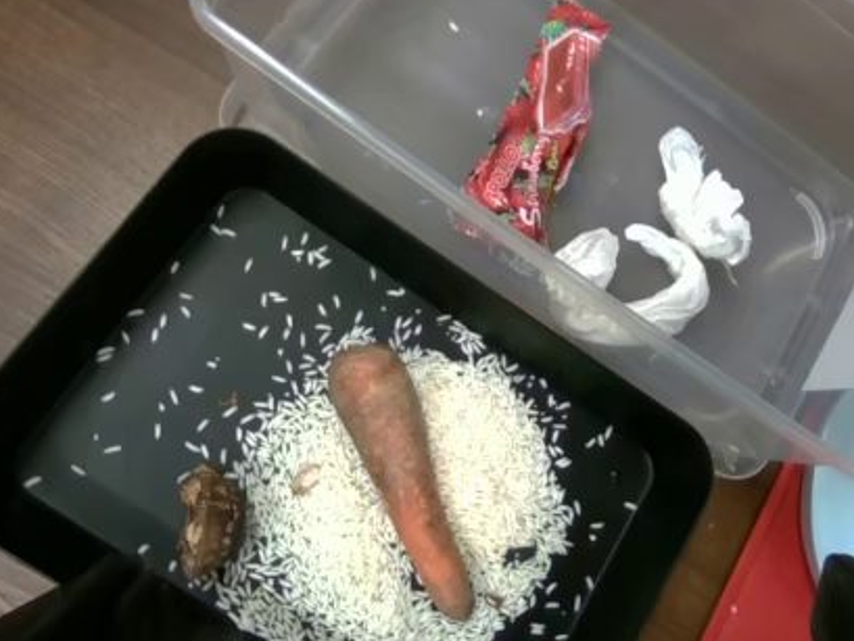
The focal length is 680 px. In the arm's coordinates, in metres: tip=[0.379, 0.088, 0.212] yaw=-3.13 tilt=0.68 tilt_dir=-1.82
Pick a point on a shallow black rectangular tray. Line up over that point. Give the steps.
Shallow black rectangular tray: at (90, 391)
Going straight down, the gripper lands at: (390, 519)
Gap right in the picture ~ -0.131 m
Gap up in the picture ~ 0.054 m
Picture right, in the arm's axes = (cos(yaw), sin(yaw)) = (cos(-3.13), sin(-3.13)) = (-1.000, -0.012)
Picture up, in the arm's axes = (-sin(yaw), cos(yaw)) = (0.012, -1.000)
Move = gap right * picture right + gap up * picture up = -0.131 * (-1.000, -0.012) + 0.054 * (0.012, -1.000) = (0.132, -0.052) m
Target = tip + move = (0.379, 0.088) + (0.132, -0.052) = (0.511, 0.036) m
Distance to move = sqrt(0.132**2 + (-0.052)**2) = 0.142 m
Lined up to begin with (within 0.02 m)? 0.142 >= 0.02, so no
